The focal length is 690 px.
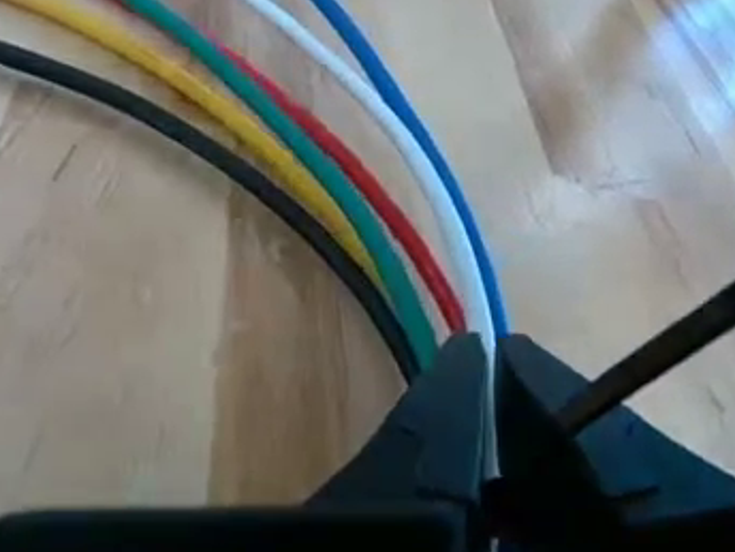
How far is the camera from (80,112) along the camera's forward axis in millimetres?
145

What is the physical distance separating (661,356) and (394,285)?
0.235ft

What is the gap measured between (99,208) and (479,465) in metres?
0.096

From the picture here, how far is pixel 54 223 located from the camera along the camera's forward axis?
0.129 meters

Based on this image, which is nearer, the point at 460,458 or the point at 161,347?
the point at 460,458

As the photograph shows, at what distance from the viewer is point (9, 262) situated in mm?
122

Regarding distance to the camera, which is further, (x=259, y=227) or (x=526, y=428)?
(x=259, y=227)

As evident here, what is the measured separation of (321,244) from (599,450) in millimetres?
84

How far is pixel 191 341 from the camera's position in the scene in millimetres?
126

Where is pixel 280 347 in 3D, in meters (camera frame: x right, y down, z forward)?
(-0.016, 0.013, 0.131)

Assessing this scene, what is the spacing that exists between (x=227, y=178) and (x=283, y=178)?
0.012m

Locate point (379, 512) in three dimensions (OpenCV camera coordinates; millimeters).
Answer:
(1, 12, 36)

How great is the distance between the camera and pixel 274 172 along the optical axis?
0.151 metres

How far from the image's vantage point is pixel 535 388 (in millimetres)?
82

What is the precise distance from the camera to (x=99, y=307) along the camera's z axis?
0.124 m

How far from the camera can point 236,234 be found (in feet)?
0.465

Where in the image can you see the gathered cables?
(449, 292)

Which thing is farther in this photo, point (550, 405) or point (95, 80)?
point (95, 80)
